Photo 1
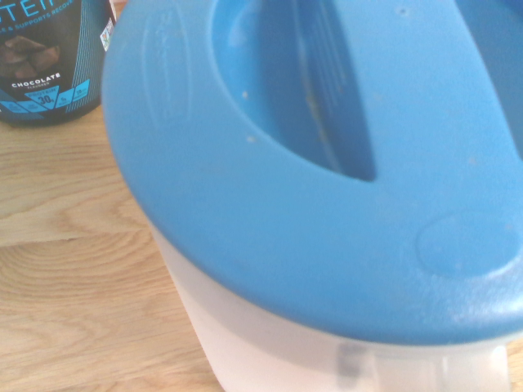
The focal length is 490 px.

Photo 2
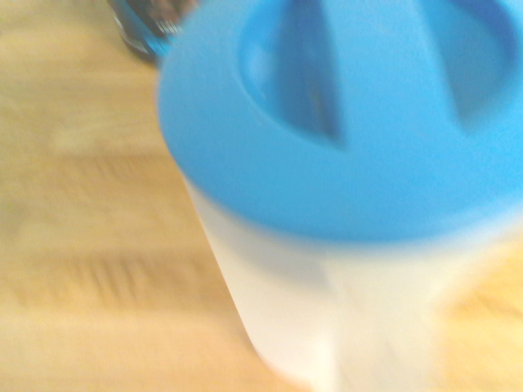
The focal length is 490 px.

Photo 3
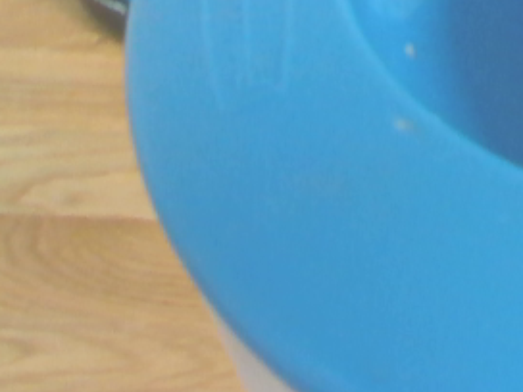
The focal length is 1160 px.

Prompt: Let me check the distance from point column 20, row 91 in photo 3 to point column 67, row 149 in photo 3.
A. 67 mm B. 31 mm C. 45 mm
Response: C

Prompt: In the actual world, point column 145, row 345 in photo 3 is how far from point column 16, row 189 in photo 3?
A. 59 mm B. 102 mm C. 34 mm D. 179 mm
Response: B

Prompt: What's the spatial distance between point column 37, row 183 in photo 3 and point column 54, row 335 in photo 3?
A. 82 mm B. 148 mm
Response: A

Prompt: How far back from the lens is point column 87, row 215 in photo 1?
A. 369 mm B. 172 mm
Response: A

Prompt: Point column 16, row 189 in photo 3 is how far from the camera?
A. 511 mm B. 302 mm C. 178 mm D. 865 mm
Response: A

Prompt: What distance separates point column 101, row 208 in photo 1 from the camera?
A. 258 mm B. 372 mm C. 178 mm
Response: B

